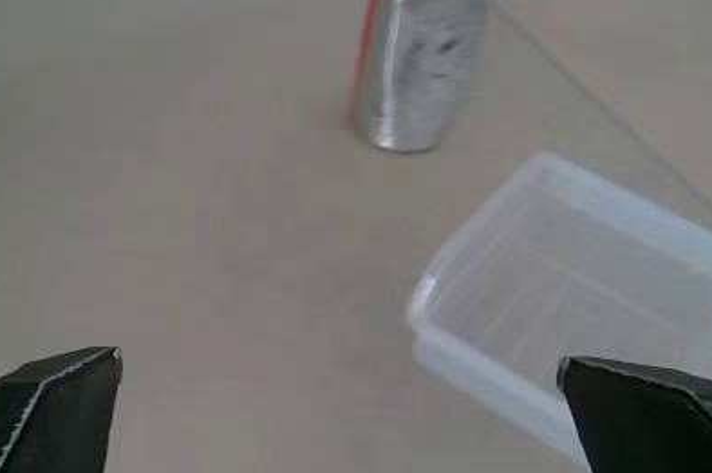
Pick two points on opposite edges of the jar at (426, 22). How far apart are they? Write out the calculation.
True size: about 5.6 cm
Opposite edges: (365, 8), (481, 35)
Size in the image = sqrt((481 - 365)^2 + (35 - 8)^2) = 119 px
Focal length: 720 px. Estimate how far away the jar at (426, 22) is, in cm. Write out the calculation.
Depth = focal length * true size / size in the image = 720 * 5.6 / 119 = 33.9 cm
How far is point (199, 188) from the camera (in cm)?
33.7
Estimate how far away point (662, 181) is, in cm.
38.9
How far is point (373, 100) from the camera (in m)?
0.36
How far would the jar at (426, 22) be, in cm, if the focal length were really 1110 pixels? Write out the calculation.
Depth = focal length * true size / size in the image = 1110 * 5.6 / 119 = 52.2 cm
